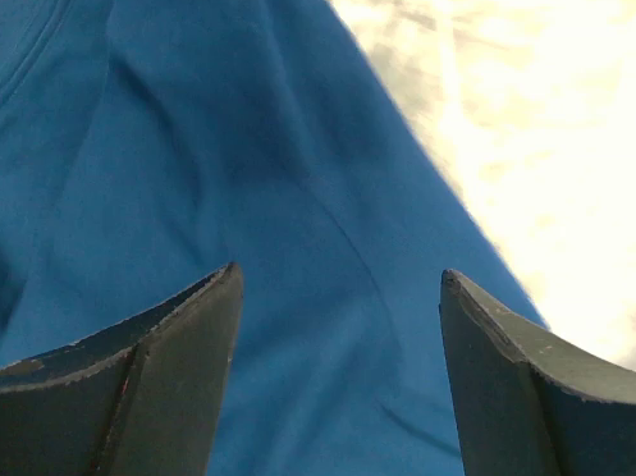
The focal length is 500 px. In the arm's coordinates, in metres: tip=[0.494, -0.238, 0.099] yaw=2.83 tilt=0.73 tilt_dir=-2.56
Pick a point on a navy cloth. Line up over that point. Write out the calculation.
Navy cloth: at (172, 114)
Going straight down, the gripper lands at: (255, 206)
Offset right in the image ≈ -0.030 m
Offset up in the image ≈ 0.042 m
Image right, in the arm's axes = (cos(yaw), sin(yaw)) = (cos(2.83), sin(2.83)) = (-0.952, 0.307)
Image up, in the arm's axes = (-sin(yaw), cos(yaw)) = (-0.307, -0.952)
Move = offset right × image right + offset up × image up = -0.030 × (-0.952, 0.307) + 0.042 × (-0.307, -0.952) = (0.016, -0.049) m
New position = tip + move = (0.494, -0.238) + (0.016, -0.049) = (0.510, -0.287) m
Length of the move = √(0.016² + (-0.049)²) = 0.052 m
Lined up before moving (within 0.02 m)? 0.052 ≥ 0.02, so no
